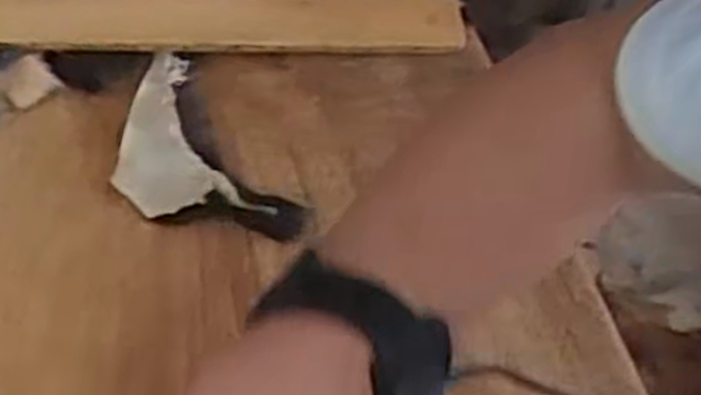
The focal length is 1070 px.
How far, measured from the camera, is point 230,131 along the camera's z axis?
681 millimetres

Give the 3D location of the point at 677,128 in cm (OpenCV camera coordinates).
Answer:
(11.3, -2.4, 38.7)

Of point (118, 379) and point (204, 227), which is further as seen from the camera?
point (204, 227)

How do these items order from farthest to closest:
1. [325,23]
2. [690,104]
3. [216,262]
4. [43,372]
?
[325,23]
[216,262]
[43,372]
[690,104]

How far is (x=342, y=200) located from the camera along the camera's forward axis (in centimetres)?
65.3

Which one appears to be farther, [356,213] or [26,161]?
[26,161]

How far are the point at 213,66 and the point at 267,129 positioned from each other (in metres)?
0.07

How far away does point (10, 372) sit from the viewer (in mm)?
526

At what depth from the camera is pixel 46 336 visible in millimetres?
544

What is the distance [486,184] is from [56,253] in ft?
0.90

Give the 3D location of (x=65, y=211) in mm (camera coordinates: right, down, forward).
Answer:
(-165, 8, 609)

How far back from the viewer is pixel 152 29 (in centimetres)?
70.4

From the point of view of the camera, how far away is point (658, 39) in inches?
15.88

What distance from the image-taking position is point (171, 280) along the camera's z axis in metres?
0.58

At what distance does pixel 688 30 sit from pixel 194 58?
15.53 inches

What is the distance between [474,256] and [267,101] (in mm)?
311

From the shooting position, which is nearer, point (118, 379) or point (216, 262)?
point (118, 379)

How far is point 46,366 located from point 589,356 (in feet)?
0.95

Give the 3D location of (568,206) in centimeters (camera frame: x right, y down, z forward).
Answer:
(8.5, 0.3, 43.3)

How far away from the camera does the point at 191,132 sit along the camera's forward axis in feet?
2.21

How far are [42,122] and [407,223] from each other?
1.092 feet

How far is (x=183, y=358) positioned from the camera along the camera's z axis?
1.771 feet

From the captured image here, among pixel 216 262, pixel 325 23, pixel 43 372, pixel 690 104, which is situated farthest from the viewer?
pixel 325 23
